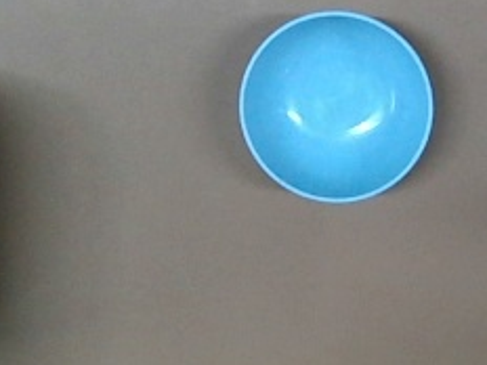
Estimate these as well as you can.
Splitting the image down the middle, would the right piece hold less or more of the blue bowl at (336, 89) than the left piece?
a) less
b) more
b)
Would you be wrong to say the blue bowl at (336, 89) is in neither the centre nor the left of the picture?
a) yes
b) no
b)
